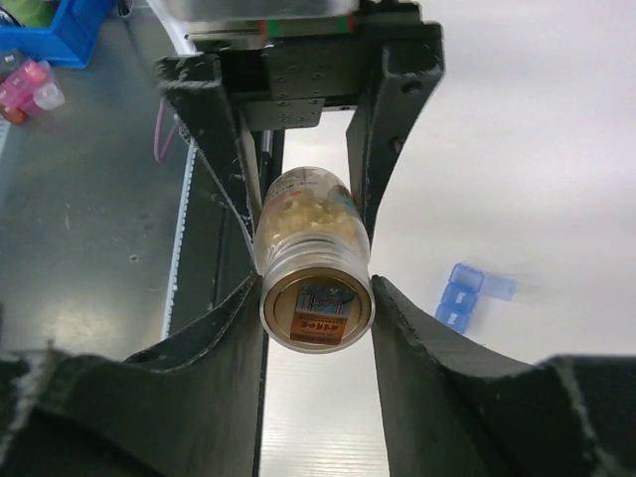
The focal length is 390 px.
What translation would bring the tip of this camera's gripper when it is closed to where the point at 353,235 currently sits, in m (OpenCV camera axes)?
(0.014, -0.019, 0.012)

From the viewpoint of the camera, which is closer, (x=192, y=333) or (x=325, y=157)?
(x=192, y=333)

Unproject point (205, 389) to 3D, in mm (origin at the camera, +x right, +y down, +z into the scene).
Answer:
(-21, 26, 68)

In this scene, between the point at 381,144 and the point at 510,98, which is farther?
the point at 510,98

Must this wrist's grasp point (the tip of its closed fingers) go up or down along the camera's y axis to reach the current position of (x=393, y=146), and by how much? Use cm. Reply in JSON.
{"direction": "up", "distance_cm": 5.7}

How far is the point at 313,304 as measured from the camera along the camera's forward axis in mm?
133

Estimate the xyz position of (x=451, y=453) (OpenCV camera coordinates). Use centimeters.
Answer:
(2.2, 3.6, 6.5)

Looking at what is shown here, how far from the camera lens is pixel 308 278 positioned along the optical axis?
0.422 feet

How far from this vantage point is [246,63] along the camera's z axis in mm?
145

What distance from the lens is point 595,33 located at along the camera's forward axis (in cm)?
60.3

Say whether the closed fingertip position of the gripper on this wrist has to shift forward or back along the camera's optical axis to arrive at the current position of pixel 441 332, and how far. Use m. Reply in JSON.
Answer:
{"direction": "back", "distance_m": 0.057}

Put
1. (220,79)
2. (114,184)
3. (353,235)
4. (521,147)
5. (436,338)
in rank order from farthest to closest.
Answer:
1. (114,184)
2. (521,147)
3. (353,235)
4. (220,79)
5. (436,338)

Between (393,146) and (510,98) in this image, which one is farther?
(510,98)

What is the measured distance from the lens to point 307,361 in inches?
19.89

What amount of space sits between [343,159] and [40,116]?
0.541m

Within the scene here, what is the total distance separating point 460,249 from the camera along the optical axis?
1.727ft

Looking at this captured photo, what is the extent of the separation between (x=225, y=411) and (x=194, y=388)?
2.2cm

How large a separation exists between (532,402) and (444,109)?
2.021ft

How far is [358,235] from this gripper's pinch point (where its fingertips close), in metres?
0.030

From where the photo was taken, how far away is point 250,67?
5.81 inches

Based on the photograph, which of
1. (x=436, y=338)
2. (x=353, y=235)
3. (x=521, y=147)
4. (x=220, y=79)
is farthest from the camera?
(x=521, y=147)

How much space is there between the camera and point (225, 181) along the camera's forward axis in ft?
0.564

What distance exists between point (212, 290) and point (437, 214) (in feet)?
1.095

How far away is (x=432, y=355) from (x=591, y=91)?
67.5 centimetres

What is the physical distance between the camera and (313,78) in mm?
155

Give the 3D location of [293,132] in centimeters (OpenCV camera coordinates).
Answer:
(-4.5, -17.0, 61.1)

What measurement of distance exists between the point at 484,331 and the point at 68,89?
30.96 inches
